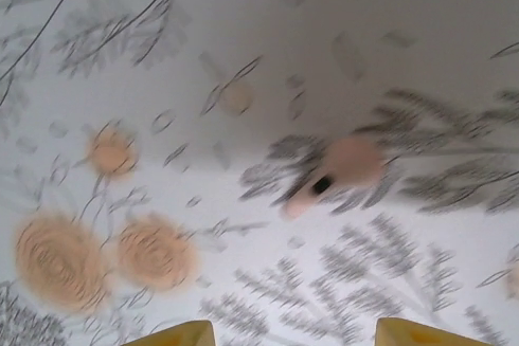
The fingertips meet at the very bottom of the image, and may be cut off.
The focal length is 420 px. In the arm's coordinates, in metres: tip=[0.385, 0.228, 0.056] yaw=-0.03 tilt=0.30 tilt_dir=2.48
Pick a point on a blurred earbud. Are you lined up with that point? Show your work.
Blurred earbud: pixel (336, 165)
Spot straight below the gripper: (324, 258)
Gap right in the image ≈ 0.003 m
Gap up in the image ≈ 0.031 m
Image right, in the arm's axes = (cos(yaw), sin(yaw)) = (cos(-0.03), sin(-0.03)) = (1.000, -0.030)
Image up, in the arm's axes = (-sin(yaw), cos(yaw)) = (0.030, 1.000)
Move = gap right × image right + gap up × image up = 0.003 × (1.000, -0.030) + 0.031 × (0.030, 1.000) = (0.004, 0.031) m
Target = tip + move = (0.385, 0.228) + (0.004, 0.031) = (0.389, 0.259) m
Distance to move = √(0.004² + 0.031²) = 0.031 m
Lined up (within 0.02 m)? 0.031 ≥ 0.02, so no
